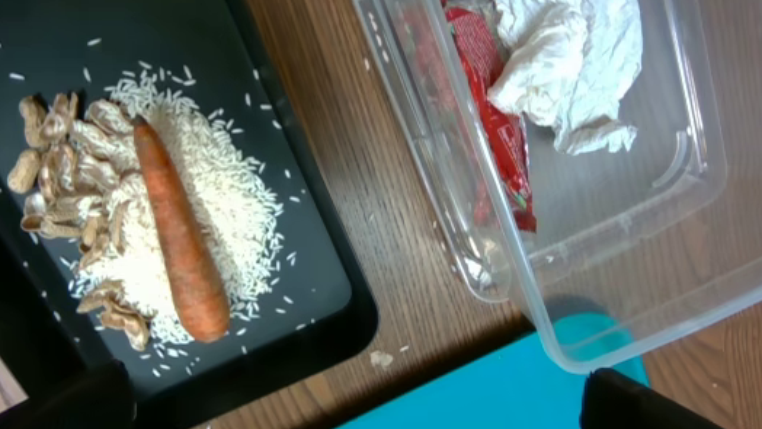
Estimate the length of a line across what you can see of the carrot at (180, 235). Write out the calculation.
Real span ~ 12.2 cm
Opposite edges: (147, 124), (212, 340)
Span in the image = sqrt((212 - 147)**2 + (340 - 124)**2) = 226 px
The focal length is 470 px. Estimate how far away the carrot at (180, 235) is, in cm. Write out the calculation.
Depth = focal length * real span / span in the image = 470 * 12.2 / 226 = 25.4 cm
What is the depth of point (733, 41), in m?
0.301
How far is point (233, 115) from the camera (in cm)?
26.1
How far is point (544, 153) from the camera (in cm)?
29.4
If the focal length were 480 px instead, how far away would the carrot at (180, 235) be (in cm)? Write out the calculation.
Depth = focal length * real span / span in the image = 480 * 12.2 / 226 = 25.9 cm
